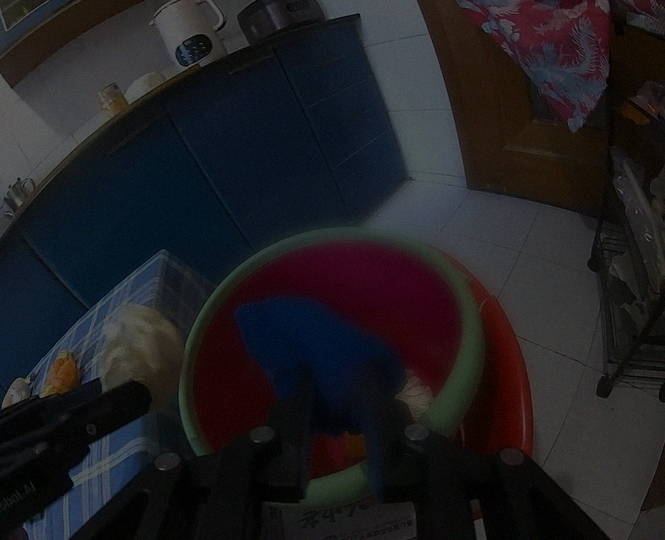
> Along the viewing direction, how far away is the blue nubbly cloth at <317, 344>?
117 millimeters.
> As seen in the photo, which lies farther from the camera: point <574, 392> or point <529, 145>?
Point <529, 145>.
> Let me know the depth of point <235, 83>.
728 millimeters.
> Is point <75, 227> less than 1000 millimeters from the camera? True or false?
True.
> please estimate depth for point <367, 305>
345 millimeters.
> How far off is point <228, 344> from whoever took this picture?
294 millimeters.
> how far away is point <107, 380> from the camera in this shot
125 millimeters.
